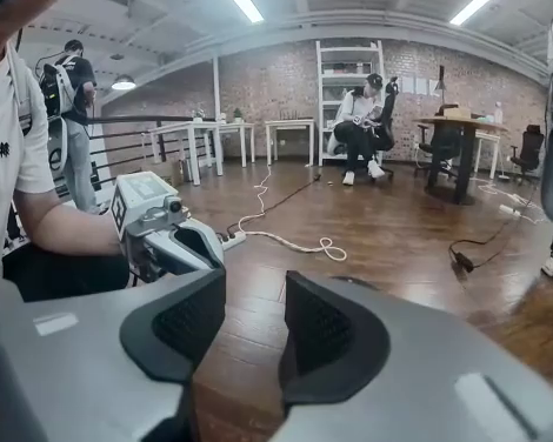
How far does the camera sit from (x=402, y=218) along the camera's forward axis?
1086 mm

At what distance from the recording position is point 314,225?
1.071m

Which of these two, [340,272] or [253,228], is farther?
[253,228]

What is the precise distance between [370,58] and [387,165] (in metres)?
1.791

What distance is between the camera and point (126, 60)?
202.0 centimetres

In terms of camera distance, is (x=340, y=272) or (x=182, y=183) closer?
(x=340, y=272)

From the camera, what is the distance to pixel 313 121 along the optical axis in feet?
8.058

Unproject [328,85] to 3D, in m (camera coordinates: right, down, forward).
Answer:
(0.937, -2.219, 2.396)

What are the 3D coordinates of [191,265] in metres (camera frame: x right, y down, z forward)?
(-0.084, 0.047, 0.167)

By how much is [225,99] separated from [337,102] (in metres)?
2.286

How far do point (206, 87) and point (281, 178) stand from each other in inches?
113.62

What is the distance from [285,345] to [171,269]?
43.1 centimetres

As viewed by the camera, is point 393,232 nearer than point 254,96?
Yes

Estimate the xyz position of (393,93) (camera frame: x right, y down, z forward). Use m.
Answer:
(1.423, -1.414, 1.561)

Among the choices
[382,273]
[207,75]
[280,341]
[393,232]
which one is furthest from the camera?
[207,75]

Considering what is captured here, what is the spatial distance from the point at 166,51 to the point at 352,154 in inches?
168.59

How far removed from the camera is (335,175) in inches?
84.20

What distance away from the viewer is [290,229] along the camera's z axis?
40.43 inches

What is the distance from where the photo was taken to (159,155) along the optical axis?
209.4 cm

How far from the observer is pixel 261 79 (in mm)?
2709

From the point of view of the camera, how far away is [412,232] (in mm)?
930

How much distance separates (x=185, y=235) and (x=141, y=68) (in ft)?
17.291

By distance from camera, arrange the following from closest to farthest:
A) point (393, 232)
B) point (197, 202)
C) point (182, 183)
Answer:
1. point (393, 232)
2. point (197, 202)
3. point (182, 183)
